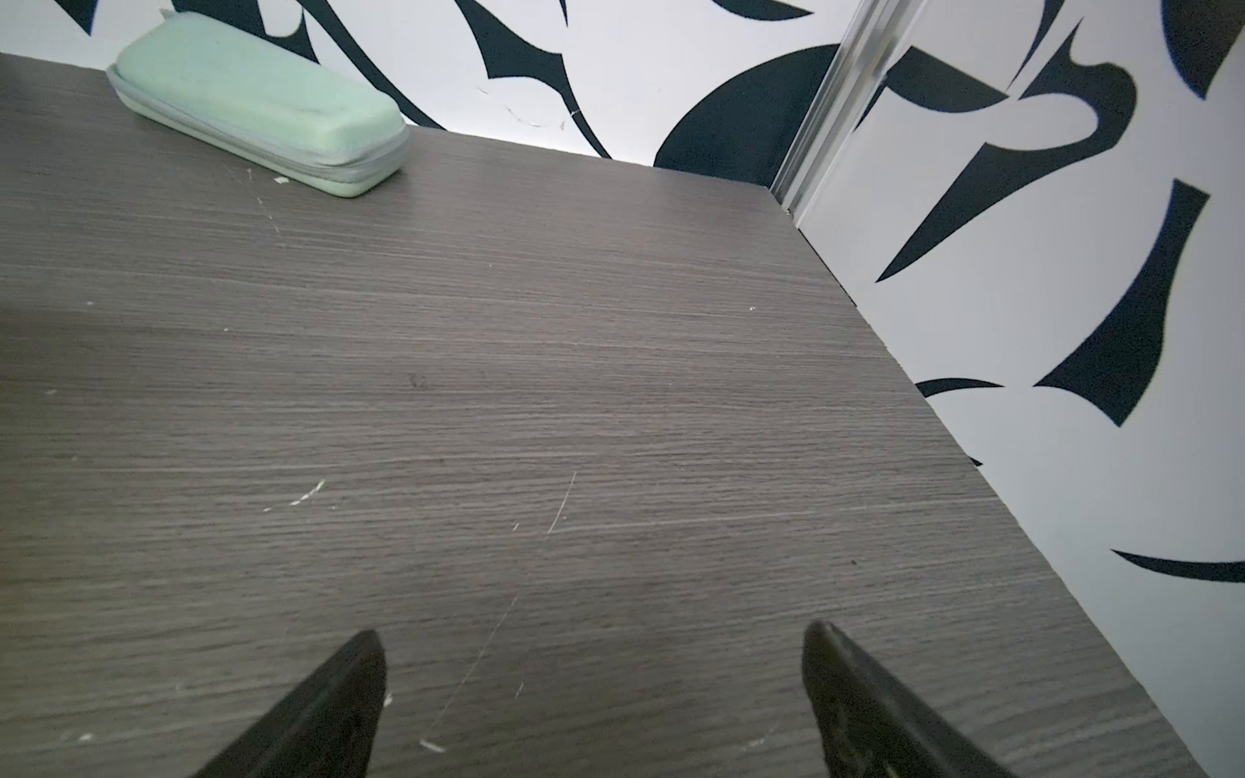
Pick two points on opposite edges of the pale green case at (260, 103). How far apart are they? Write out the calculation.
True size ≈ 7.0 cm
Edges: (238, 156), (284, 48)
Apparent size = sqrt((284 - 238)^2 + (156 - 48)^2) = 117 px
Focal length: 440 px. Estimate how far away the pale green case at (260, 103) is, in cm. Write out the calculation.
Depth = focal length * true size / apparent size = 440 * 7.0 / 117 = 26.3 cm
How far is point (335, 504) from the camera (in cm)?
15.4
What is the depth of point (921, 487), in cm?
23.0
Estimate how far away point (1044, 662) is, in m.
0.18
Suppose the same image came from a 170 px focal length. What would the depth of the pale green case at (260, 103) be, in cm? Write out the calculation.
Depth = focal length * true size / apparent size = 170 * 7.0 / 117 = 10.2 cm
